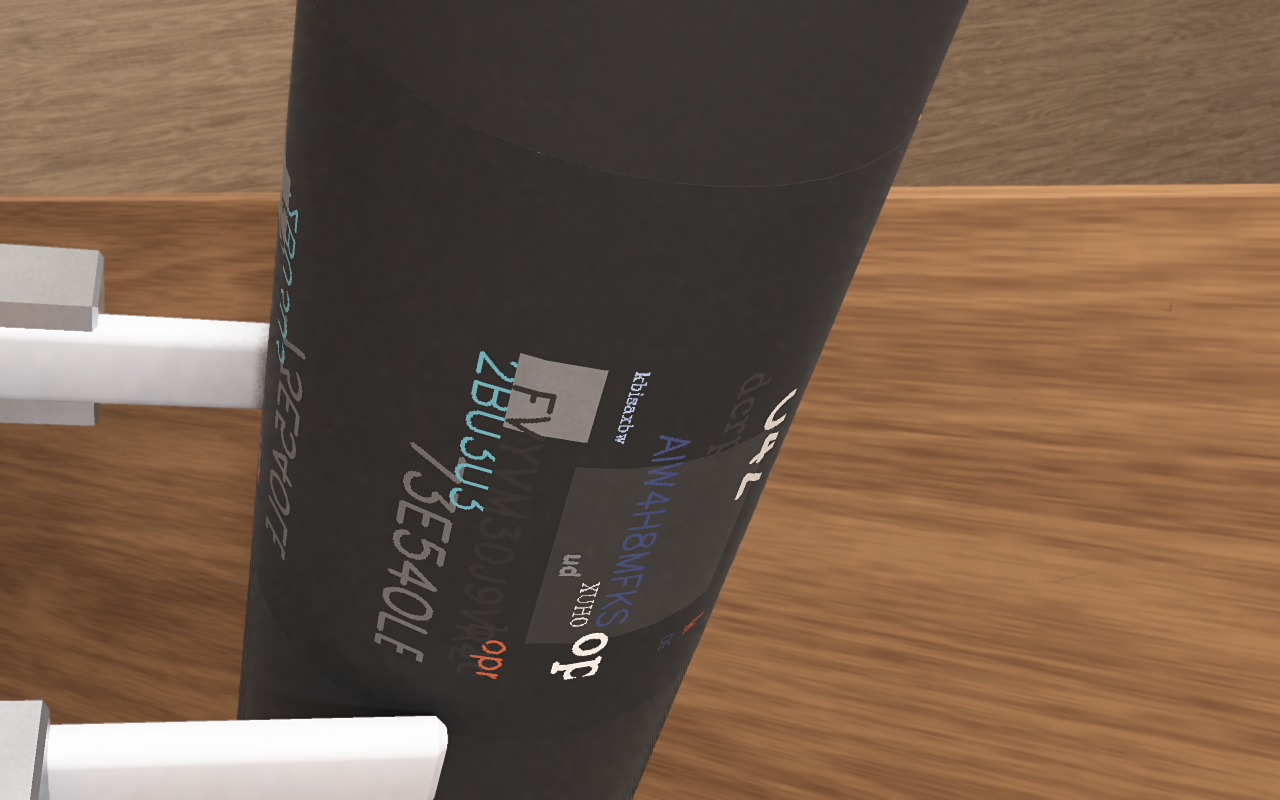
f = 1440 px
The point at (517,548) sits 21 cm from the camera.
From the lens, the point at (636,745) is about 27 cm away.
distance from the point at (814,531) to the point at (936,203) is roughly 13 cm
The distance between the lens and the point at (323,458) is 22 cm.
